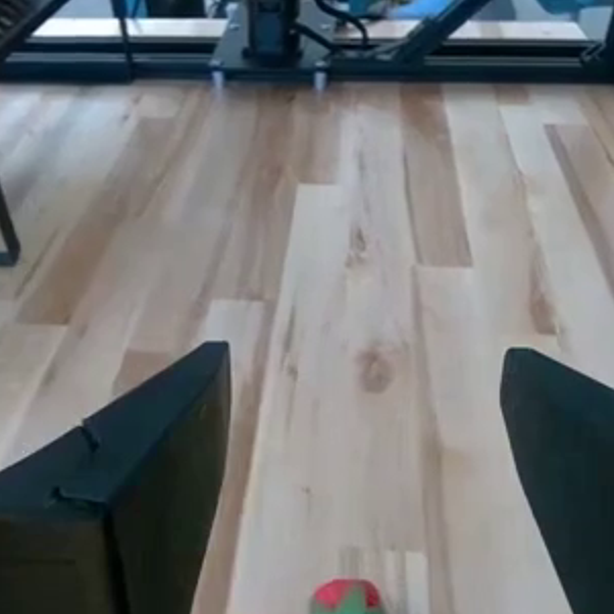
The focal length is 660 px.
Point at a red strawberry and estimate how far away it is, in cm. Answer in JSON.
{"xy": [347, 598], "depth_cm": 26.4}
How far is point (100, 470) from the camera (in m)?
0.066
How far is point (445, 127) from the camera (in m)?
0.630
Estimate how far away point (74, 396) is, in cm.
38.2
